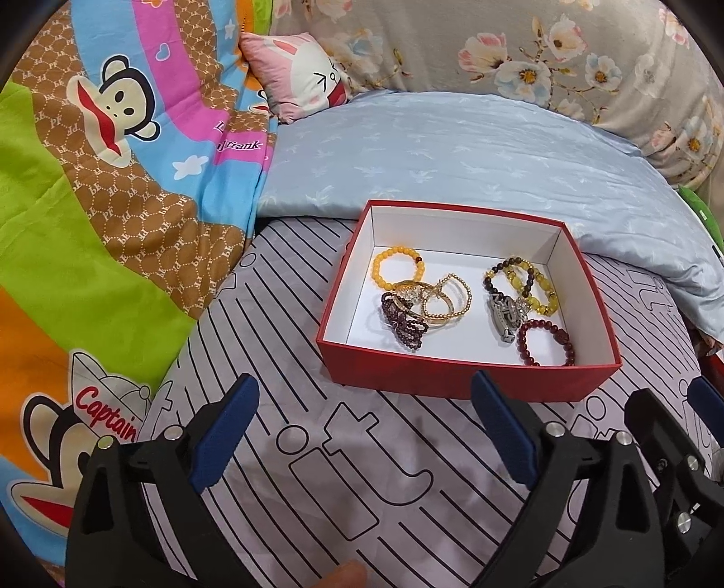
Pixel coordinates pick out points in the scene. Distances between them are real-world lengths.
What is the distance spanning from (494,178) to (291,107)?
625 millimetres

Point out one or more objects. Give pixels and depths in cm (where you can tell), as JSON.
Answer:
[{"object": "red box", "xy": [462, 378], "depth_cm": 17.2}, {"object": "cartoon-monkey quilt", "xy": [91, 204]}, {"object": "bracelets", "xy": [394, 267]}]

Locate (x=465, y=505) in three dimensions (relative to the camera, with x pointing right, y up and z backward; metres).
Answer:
(0.074, -0.152, -0.146)

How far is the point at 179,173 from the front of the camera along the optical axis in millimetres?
338

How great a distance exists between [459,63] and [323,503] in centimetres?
116.4

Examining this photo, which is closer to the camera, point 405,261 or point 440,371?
point 440,371

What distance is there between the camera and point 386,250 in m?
0.321

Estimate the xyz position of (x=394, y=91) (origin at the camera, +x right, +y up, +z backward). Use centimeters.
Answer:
(12.2, 76.7, -84.6)

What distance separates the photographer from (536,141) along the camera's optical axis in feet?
1.723

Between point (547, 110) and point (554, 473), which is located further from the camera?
point (547, 110)

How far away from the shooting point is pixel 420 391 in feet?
0.663

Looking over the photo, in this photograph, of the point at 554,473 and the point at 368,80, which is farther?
the point at 368,80

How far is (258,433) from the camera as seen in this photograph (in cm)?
19.5

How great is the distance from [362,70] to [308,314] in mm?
1002

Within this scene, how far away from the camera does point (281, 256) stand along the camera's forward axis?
1.115 ft

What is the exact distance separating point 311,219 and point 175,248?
204 millimetres

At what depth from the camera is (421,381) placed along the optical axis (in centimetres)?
18.6

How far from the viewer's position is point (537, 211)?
1.022ft
